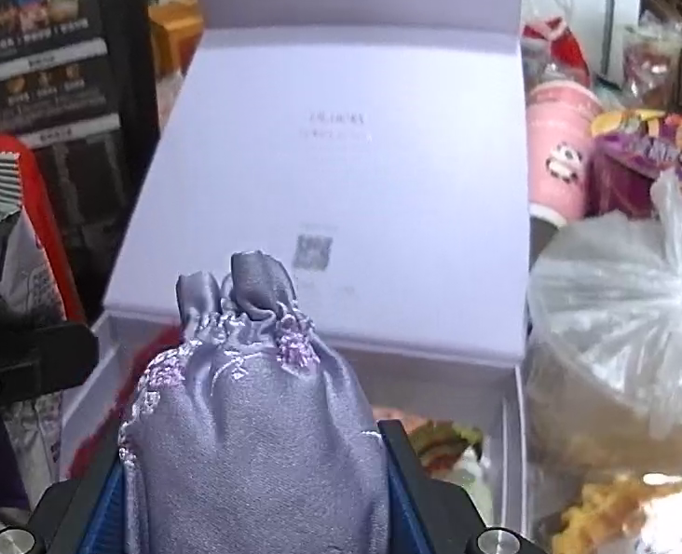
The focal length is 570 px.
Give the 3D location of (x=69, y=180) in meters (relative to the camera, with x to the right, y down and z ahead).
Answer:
(-0.170, -0.062, 0.330)

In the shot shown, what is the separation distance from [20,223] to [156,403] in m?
0.053

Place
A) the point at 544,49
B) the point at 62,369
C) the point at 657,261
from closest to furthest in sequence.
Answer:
the point at 62,369
the point at 657,261
the point at 544,49

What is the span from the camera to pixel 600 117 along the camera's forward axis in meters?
0.405

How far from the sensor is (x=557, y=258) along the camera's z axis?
27.2 cm

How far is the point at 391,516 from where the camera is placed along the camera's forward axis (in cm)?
9.5

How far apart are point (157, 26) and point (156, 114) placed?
0.203 m

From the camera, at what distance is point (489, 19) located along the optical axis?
0.343 meters

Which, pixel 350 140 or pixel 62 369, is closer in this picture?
pixel 62 369

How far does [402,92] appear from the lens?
33.3 centimetres

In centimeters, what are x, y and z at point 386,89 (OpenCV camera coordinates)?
(2.9, -11.3, 33.5)

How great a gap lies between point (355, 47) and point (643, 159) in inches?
8.16

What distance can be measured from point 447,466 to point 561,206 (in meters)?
0.224

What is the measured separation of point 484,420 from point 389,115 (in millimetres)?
177

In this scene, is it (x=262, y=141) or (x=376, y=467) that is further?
(x=262, y=141)

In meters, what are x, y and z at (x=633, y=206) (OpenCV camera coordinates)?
(0.201, -0.047, 0.355)

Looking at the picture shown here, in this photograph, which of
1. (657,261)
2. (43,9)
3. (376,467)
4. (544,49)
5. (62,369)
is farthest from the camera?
(544,49)

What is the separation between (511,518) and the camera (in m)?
0.209

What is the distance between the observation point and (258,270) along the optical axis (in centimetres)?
11.6

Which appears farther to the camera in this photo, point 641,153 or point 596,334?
point 641,153

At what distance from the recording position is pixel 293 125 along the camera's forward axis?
332 mm

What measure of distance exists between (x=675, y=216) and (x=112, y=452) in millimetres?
285

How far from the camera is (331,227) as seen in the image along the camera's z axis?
299 mm
